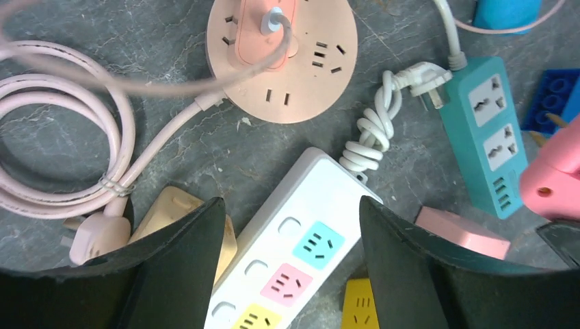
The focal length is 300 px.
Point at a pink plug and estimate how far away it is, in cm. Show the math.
Position in the image: (550, 177)
Endpoints: (549, 138), (549, 218)
Apparent size = 218 - 138 = 80 px
Actual size ≈ 4.0 cm
Distance from the camera = focal length × actual size / apparent size = 300 × 4.0 / 80 = 15.0 cm
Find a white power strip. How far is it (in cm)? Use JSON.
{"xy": [299, 236], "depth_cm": 23.0}
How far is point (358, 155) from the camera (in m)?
0.23
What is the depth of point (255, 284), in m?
0.23
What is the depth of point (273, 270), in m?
0.23
